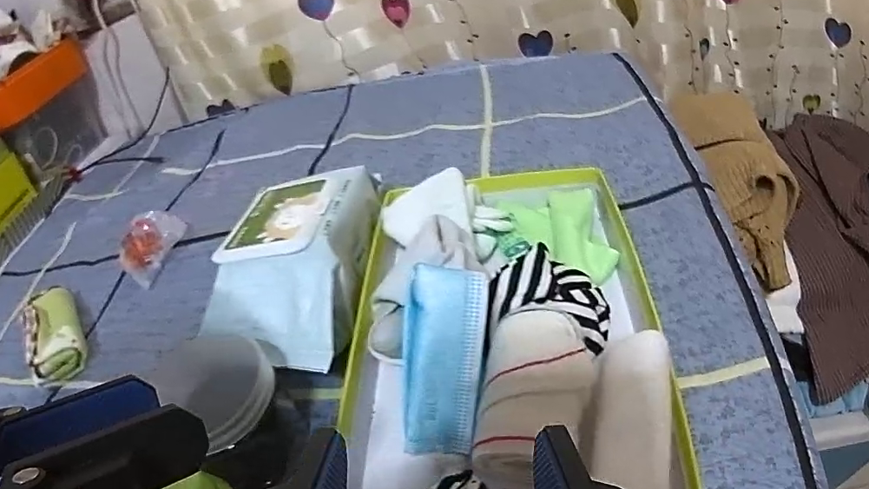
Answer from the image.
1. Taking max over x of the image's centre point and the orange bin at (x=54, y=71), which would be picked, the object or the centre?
the centre
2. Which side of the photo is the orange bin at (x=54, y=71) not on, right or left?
right
